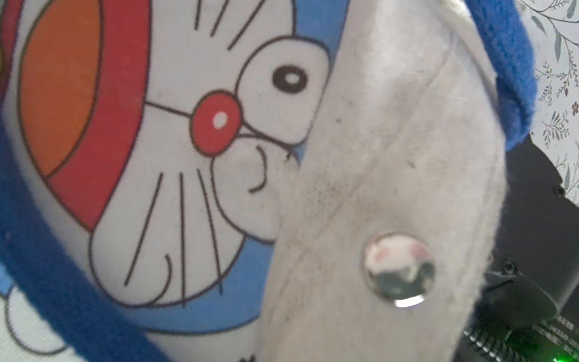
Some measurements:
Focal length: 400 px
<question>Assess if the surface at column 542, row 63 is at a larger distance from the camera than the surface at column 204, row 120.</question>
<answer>yes</answer>
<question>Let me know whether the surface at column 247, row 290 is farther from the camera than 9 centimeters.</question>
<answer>yes</answer>
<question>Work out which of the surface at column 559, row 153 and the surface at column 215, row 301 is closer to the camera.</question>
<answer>the surface at column 215, row 301</answer>
